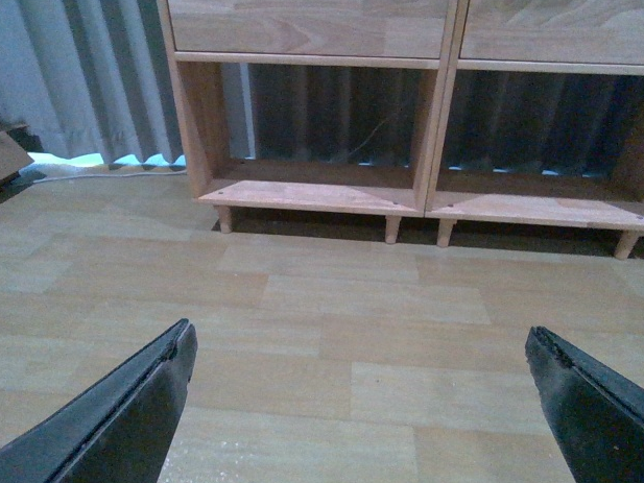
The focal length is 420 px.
depth gap pixel (181,246) vs pixel (384,375): 344 millimetres
measured depth of pixel (206,90): 1066 millimetres
distance from camera to pixel (414,323): 858 millimetres
straight-line distance pixel (273,469) to pixel (181,246): 659 millimetres
